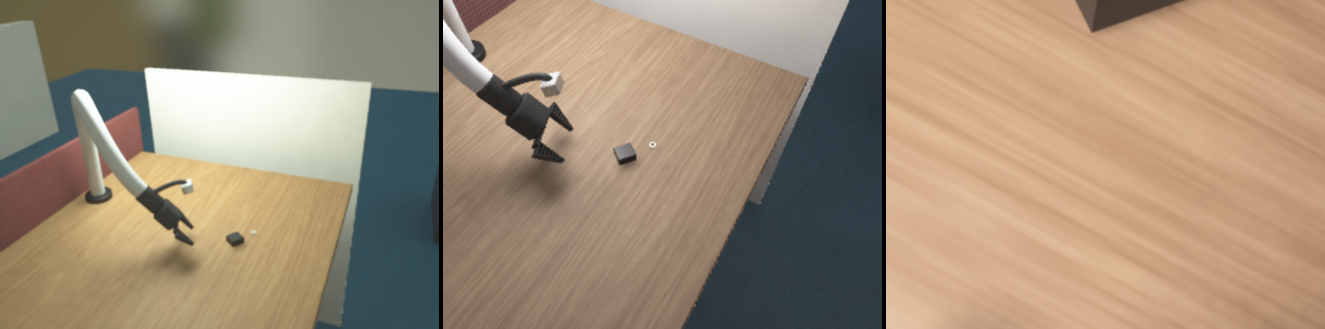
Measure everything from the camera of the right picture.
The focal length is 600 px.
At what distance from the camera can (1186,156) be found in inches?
6.69

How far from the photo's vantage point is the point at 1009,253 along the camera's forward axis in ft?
0.513

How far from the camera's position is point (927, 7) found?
0.574ft

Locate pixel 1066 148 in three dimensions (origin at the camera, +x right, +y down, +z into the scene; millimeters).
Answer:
(-11, -4, 167)

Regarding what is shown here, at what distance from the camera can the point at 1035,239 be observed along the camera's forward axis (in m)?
0.158

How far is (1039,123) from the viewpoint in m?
0.168

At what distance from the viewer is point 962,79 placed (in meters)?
0.170

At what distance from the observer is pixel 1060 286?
0.510ft

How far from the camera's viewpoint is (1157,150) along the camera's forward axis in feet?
0.557

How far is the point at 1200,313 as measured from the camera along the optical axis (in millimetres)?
157
